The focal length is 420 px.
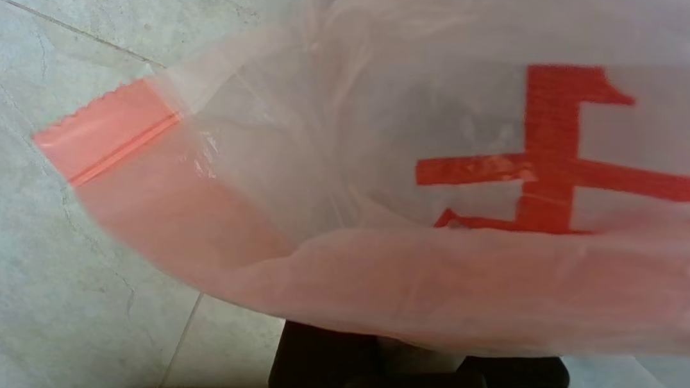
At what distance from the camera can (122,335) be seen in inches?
19.94

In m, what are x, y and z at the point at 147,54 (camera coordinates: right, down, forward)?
(-0.150, -0.106, 0.319)

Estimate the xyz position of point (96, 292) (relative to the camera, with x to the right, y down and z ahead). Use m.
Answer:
(-0.276, 0.110, 0.464)

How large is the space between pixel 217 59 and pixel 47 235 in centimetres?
27.0

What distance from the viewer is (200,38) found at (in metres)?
0.308

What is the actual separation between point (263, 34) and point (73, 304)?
15.55 inches

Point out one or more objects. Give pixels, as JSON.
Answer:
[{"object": "white bag", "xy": [387, 217]}]

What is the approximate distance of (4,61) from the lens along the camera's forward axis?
323mm

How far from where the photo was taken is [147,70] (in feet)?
1.068

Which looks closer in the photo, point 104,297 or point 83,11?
point 83,11

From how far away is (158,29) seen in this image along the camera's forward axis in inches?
12.18

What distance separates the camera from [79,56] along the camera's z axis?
32.1cm

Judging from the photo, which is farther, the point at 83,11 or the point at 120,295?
the point at 120,295

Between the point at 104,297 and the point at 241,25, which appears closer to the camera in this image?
the point at 241,25

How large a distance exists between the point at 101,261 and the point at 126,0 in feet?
0.871

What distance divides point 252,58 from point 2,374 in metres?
0.563

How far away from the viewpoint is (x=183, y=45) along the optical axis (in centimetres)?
31.4

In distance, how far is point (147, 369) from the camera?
1.744 feet
